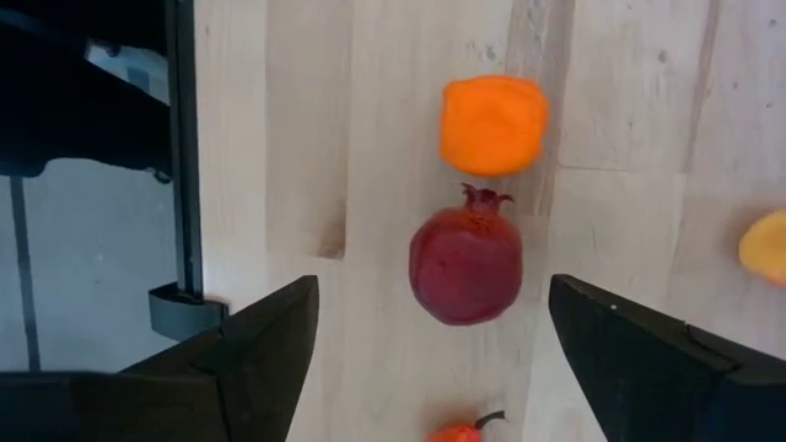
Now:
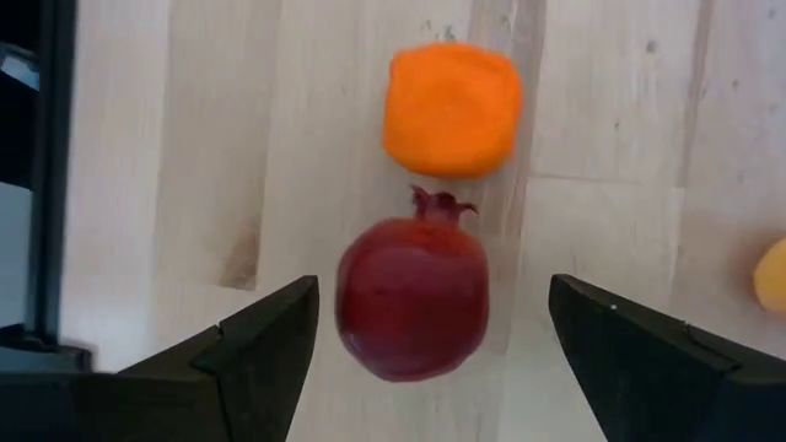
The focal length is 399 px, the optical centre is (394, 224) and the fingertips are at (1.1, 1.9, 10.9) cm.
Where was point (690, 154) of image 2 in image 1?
[694, 145]
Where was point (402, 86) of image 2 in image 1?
[453, 110]
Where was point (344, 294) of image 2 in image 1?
[416, 265]
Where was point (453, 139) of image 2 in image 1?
[493, 150]
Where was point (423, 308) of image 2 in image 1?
[472, 276]
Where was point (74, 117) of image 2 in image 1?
[197, 124]
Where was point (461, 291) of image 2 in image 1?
[500, 264]
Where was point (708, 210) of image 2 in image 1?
[706, 191]
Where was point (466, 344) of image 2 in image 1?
[504, 300]
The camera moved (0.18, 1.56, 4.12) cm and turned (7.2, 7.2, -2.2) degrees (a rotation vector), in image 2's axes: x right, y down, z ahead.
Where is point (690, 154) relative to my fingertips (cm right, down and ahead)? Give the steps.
In image 1: (694, 145)
Lens distortion: small
With the camera's turn undone = (694, 145) rotated by (-7.2, -7.2, 2.2) degrees = (620, 210)
Disparity in x = 620 - 690 = -70 px
Pixels from centre = 620 - 394 = 226 px
Depth = (focal length × move right - pixels from centre × move ahead) / disparity = (399 × 0.18 - 226 × 4.12) / (-70) = (71.82 - 931.12) / (-70) = -859.3 / (-70) = 12.3 cm
Right of the camera ≈ 9.3 cm
Down from the camera ≈ -2.2 cm
From the fingertips = (right, down, depth) - fingertips = (9.3, -2.2, 12.3) - (1.1, 1.9, 10.9) = (8.2, -4.1, 1.4) cm
Between the fingers? no
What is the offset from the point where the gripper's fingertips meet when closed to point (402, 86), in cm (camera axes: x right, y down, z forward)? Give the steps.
In image 1: (453, 110)
Lens distortion: small
With the camera's turn undone = (453, 110) rotated by (-7.2, -7.2, 2.2) degrees = (405, 165)
Disparity in y = 165 - 86 = 79 px
Pixels from centre = 165 - 224 = -59 px
Depth = (focal length × move down - pixels from centre × move ahead) / disparity = (399 × 1.56 - (-59) × 4.12) / 79 = (622.44 - (-243.08)) / 79 = 865.52 / 79 = 11.0 cm
Right of the camera = (x - centre x) × depth / focal length = (402 - 394) × 11.0 / 399 = 0.2 cm
Down from the camera = (y - centre y) × depth / focal length = (86 - 224) × 11.0 / 399 = -3.8 cm
From the fingertips = (right, down, depth) - fingertips = (0.2, -3.8, 11.0) - (1.1, 1.9, 10.9) = (-0.9, -5.7, 0.1) cm
Between the fingers? no
